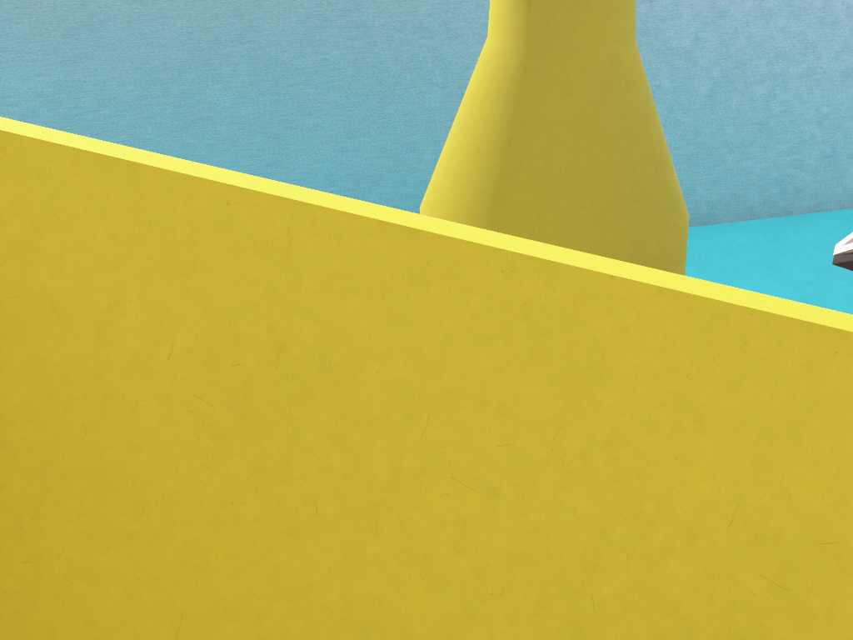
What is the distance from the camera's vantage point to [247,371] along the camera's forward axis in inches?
14.07

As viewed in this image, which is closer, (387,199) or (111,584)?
(111,584)

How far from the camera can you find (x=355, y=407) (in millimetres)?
344

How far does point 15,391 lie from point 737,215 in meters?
2.752

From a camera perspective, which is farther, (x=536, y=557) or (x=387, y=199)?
(x=387, y=199)

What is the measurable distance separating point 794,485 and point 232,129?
2.460 meters

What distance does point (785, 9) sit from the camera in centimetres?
299.6

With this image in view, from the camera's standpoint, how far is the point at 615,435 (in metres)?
0.313

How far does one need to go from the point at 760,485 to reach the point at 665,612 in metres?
0.030

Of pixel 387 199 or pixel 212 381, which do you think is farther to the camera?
pixel 387 199

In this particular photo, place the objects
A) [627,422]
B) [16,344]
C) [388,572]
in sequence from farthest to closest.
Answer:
[16,344], [388,572], [627,422]

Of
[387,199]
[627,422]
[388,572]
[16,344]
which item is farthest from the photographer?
[387,199]

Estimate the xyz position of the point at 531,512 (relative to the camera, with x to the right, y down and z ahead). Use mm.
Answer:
(17, 32, 328)

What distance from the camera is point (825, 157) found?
3113 mm

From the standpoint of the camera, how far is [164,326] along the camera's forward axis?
367 mm

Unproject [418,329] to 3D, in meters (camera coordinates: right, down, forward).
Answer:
(-0.001, 0.002, 0.331)

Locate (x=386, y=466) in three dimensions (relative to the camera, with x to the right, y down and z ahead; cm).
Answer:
(-0.7, 2.5, 34.4)

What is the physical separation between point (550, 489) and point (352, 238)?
0.175ft

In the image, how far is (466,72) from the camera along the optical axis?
9.272 feet

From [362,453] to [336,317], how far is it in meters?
0.025

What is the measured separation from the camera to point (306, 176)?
2783 millimetres

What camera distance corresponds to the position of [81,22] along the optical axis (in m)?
2.589
